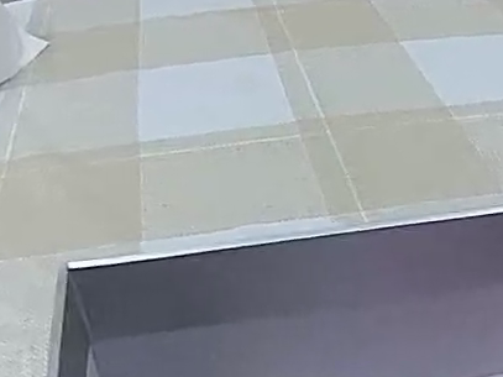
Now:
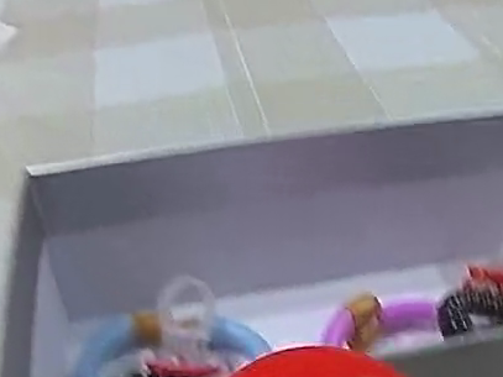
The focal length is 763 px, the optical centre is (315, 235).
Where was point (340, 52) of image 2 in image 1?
[421, 81]
